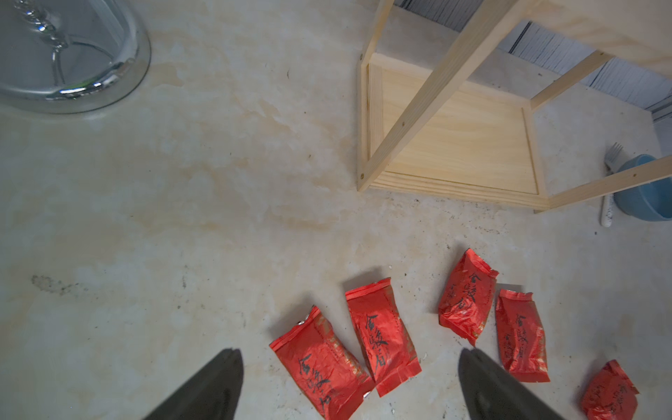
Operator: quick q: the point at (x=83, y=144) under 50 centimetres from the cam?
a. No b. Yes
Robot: b
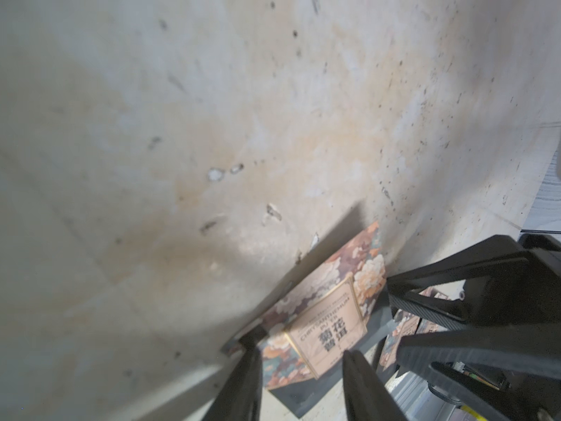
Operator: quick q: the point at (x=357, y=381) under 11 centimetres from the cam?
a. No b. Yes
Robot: b
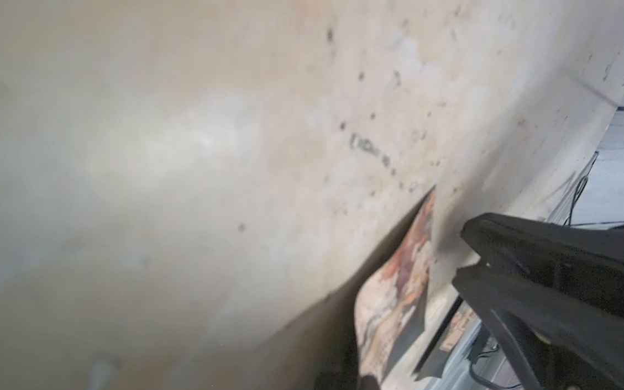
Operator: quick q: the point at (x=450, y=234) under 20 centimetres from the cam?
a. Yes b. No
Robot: a
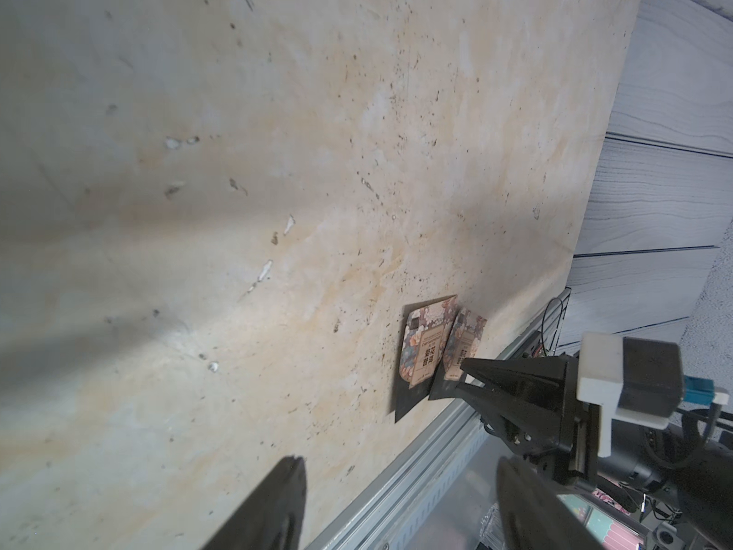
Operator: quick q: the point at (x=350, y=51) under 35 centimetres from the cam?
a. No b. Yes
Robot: b
